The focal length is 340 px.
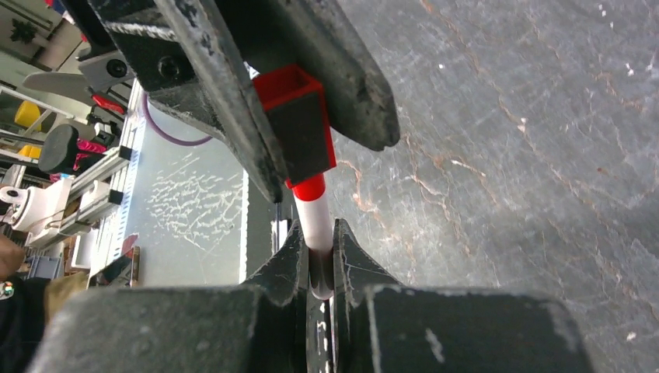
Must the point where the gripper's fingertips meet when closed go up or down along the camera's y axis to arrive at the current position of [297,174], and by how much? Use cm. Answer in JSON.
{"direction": "up", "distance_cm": 2.0}

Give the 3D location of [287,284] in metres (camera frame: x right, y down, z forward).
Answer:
(-0.009, 0.023, 0.079)

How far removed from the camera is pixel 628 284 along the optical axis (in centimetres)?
21.3

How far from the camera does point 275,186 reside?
76 mm

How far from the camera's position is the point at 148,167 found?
0.679 metres

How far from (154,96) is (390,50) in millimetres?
340

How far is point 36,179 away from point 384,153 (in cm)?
384.7

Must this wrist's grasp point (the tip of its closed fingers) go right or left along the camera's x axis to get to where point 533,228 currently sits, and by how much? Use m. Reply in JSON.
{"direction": "right", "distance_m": 0.158}

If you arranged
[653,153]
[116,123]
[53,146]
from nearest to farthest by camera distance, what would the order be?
[653,153] < [53,146] < [116,123]

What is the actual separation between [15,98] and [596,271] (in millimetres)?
5717

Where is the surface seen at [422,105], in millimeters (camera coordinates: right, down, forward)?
(98, -85, 346)

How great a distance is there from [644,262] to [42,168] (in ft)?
8.703

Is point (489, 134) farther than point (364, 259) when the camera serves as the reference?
Yes

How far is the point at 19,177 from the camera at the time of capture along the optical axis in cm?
288.7

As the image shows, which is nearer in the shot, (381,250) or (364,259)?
(364,259)

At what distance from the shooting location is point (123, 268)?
577mm

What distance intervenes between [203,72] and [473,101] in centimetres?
29.8

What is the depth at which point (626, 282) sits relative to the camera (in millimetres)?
214

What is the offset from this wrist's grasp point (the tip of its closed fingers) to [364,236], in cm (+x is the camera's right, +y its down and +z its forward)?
(3.9, 3.2, 18.7)

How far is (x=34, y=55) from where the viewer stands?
213.03 inches

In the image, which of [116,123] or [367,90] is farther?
[116,123]

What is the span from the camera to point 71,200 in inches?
33.74

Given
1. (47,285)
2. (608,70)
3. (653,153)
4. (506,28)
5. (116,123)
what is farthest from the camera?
(116,123)

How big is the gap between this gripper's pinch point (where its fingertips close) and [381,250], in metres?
0.186

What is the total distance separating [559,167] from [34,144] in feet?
15.824

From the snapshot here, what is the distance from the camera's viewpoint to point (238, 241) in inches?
17.43

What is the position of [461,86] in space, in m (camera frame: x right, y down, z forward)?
(0.130, -0.099, 0.327)
